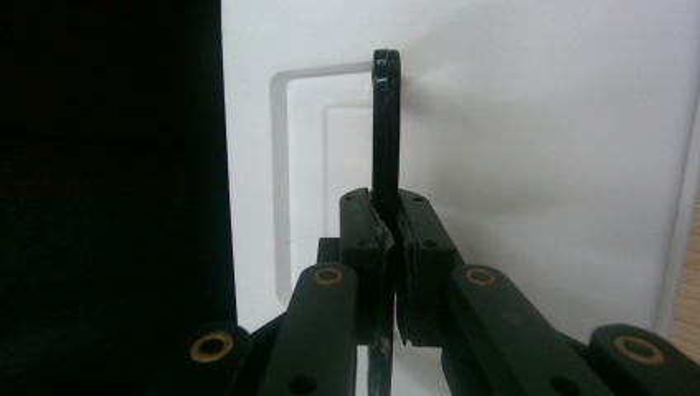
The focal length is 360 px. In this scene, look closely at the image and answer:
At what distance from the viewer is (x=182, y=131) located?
1.058 metres

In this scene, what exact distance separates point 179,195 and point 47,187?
1.030ft

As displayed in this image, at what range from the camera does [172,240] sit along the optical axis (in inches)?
42.64

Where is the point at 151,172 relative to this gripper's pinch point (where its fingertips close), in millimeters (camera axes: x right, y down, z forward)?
(-581, -79, 918)

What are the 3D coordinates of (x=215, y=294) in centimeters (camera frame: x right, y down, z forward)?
(-44.4, 32.2, 118.7)

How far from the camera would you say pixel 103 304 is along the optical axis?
94.8cm

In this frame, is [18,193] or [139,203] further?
[139,203]

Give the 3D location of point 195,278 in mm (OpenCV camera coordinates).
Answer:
(-488, 256, 1137)

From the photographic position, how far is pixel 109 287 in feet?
3.148

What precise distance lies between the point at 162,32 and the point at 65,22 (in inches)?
8.03

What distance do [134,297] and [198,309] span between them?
0.200m

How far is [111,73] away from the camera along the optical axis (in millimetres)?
905

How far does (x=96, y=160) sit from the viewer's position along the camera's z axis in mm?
935

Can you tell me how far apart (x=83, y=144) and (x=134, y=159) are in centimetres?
12.1

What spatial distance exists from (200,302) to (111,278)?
0.275 metres

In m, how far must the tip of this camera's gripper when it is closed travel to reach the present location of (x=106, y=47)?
1.047

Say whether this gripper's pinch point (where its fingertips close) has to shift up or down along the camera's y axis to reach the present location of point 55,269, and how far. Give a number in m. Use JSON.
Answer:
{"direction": "down", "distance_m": 0.171}

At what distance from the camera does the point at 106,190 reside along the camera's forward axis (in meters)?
0.953

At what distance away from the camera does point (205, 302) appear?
1.159m

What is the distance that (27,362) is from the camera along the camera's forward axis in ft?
2.709

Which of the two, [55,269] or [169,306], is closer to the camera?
[55,269]

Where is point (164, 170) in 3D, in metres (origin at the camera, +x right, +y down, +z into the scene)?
(-0.547, -0.079, 1.056)

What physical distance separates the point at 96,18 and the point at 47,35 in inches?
4.28

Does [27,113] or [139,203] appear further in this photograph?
[139,203]
